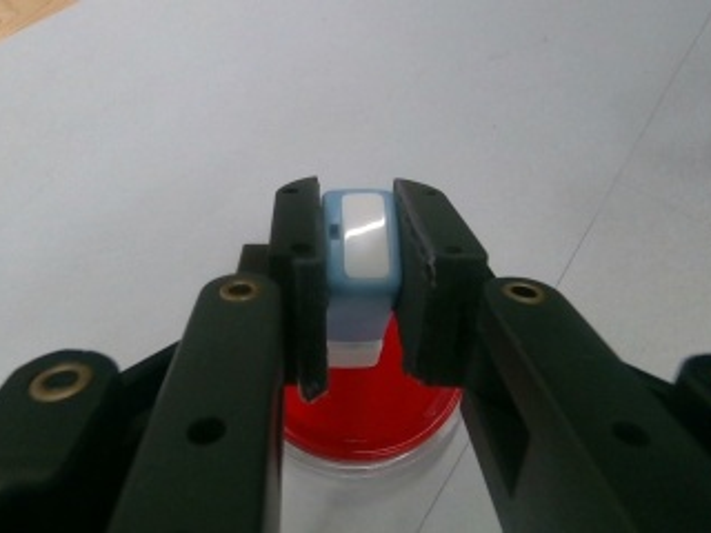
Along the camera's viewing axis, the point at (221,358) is 0.063 m out.
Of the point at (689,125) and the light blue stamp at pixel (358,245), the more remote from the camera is the point at (689,125).
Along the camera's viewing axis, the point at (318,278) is 0.086 m out.
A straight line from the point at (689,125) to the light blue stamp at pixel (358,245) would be 0.238 m long.
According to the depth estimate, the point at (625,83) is 0.270 m from the camera.
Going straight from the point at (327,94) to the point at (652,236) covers 0.161 m.
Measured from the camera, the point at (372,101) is 0.241 m away.
